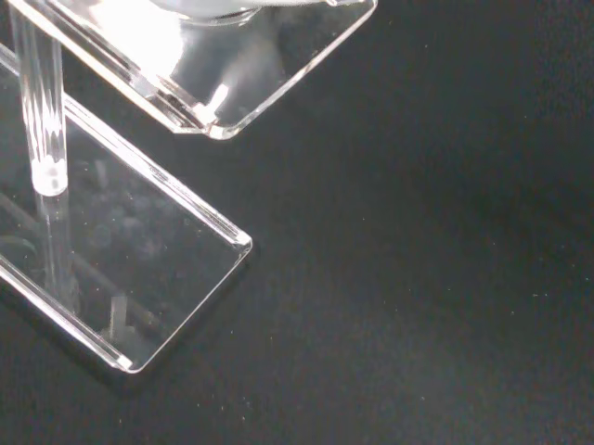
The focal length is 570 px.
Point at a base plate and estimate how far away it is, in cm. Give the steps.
Pixel: (118, 257)
Edges: (16, 287), (128, 144)
Span in the image = sqrt((128 - 16)^2 + (287 - 144)^2) = 182 px
Actual span ≈ 9.9 cm
Depth = focal length * actual span / span in the image = 570 * 9.9 / 182 = 31.0 cm
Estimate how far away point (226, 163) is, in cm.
34.2
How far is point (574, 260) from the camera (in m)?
0.393
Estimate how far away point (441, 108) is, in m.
0.429
